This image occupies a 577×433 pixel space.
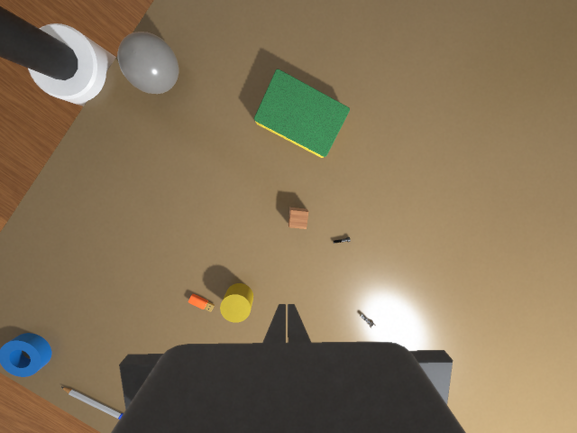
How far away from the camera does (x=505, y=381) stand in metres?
0.452

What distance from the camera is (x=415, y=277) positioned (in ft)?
1.360

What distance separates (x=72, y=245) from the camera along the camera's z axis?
1.289 feet

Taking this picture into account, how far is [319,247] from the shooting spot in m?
0.402

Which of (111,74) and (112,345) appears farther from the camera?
(112,345)

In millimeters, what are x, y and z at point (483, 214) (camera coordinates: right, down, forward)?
(302, -3, 399)

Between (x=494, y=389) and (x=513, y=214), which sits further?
(x=494, y=389)

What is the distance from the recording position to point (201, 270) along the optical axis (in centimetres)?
40.4

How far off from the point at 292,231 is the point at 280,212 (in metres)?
0.035

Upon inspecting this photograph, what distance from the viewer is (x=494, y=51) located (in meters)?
0.359

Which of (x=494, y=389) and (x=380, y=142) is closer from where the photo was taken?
(x=380, y=142)

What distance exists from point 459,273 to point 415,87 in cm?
29.4

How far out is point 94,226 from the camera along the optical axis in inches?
15.30

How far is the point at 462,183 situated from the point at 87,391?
69.7 centimetres

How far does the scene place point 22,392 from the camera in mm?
1223

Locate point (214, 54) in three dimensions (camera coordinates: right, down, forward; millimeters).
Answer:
(-101, -221, 352)

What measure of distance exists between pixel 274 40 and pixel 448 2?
239 mm
